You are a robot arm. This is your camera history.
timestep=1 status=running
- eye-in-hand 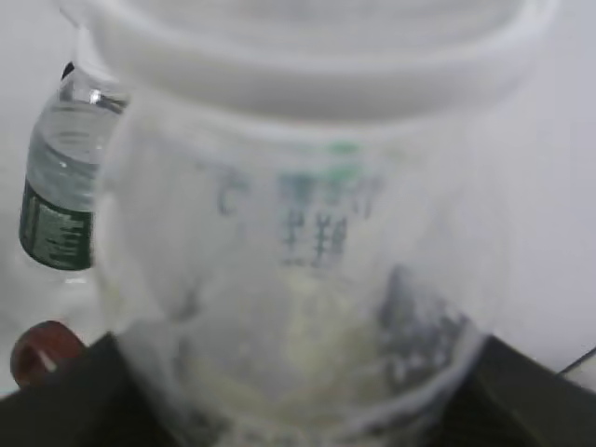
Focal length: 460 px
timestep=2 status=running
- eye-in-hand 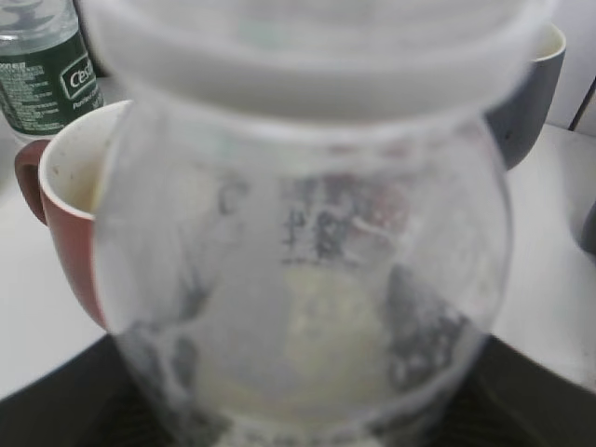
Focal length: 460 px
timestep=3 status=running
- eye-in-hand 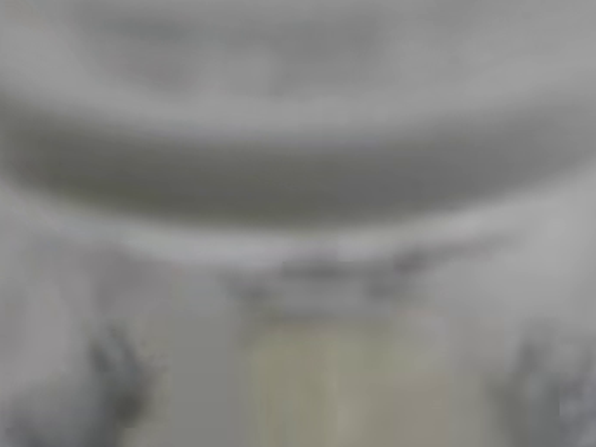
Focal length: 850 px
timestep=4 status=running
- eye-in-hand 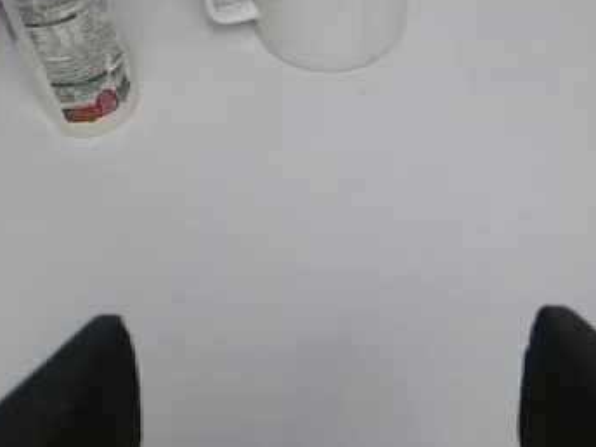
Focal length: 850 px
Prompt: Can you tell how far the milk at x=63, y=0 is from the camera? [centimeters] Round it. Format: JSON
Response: {"result_cm": 40}

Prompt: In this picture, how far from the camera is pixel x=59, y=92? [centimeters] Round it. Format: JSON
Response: {"result_cm": 44}

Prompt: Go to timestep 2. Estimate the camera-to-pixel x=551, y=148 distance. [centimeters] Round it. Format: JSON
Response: {"result_cm": 32}

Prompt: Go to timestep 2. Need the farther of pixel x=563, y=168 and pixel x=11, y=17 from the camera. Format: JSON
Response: {"result": "pixel x=563, y=168"}

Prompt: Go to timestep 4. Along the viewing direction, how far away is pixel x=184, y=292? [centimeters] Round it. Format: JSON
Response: {"result_cm": 40}

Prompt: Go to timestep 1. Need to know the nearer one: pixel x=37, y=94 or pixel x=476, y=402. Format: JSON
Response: {"result": "pixel x=476, y=402"}

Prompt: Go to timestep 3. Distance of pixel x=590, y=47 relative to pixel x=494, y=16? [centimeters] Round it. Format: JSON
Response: {"result_cm": 3}

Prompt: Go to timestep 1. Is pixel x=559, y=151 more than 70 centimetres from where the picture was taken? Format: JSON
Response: {"result": false}

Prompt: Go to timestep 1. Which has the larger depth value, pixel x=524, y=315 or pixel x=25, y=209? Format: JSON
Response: {"result": "pixel x=524, y=315"}

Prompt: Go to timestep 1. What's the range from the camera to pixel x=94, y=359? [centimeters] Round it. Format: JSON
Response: {"result_cm": 8}

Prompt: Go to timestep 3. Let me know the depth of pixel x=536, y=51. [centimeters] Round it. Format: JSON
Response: {"result_cm": 22}

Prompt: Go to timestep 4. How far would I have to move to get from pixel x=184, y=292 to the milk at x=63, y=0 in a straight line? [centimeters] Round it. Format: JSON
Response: {"result_cm": 15}

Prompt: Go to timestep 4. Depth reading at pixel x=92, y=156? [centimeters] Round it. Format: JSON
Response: {"result_cm": 46}

